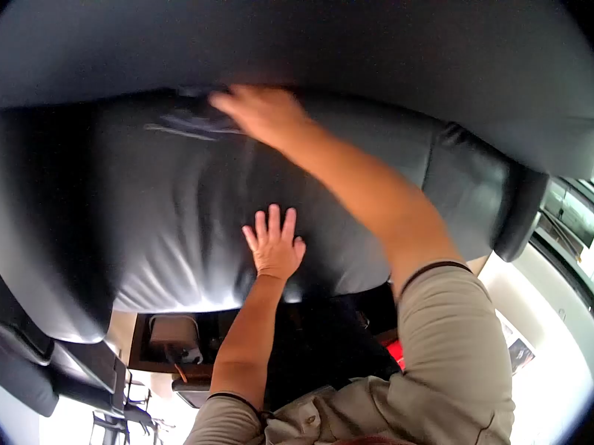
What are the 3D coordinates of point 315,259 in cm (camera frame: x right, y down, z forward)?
(4.7, 9.5, 57.7)

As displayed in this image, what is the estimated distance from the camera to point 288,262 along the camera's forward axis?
17.77 inches

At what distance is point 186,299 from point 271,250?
0.855ft

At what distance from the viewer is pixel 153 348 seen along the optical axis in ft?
2.289

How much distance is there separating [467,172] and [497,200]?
0.371 m

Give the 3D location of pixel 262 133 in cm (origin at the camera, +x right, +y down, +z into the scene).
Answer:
(-4.7, -12.2, 29.3)

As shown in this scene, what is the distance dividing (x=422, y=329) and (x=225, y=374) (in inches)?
11.37

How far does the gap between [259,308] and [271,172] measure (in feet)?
0.789

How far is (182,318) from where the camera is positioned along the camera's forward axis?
3.016ft

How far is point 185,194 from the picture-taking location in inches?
13.76

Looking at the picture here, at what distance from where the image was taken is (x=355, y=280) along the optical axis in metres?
0.612

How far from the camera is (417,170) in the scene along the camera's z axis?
50.2 cm

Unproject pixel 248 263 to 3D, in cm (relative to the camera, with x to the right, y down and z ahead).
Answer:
(-10.2, 8.7, 47.4)

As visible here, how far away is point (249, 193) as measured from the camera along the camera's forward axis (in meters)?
0.399

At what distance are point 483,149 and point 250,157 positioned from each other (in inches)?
29.25

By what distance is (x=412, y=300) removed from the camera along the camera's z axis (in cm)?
18.7

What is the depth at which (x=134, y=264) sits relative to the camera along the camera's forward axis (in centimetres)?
39.6
